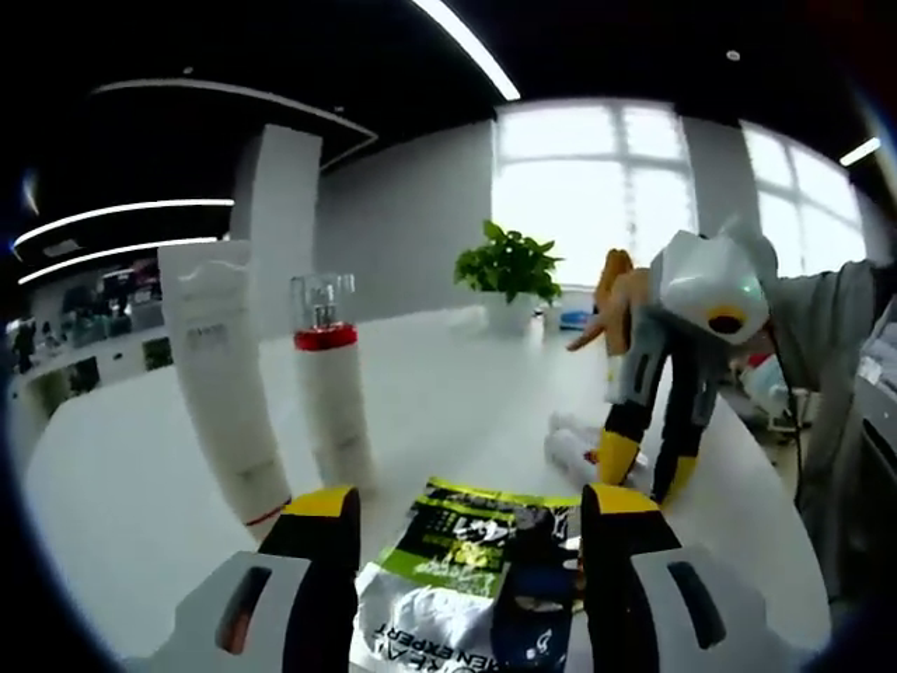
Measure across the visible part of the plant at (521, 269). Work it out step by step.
Actual size ≈ 33.1 cm
Endpoints: (465, 250), (553, 280)
Size in pixels = √((553 - 465)² + (280 - 250)²) = 93 px
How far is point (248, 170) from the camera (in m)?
1.899
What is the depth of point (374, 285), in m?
3.186
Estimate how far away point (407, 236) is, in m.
2.869
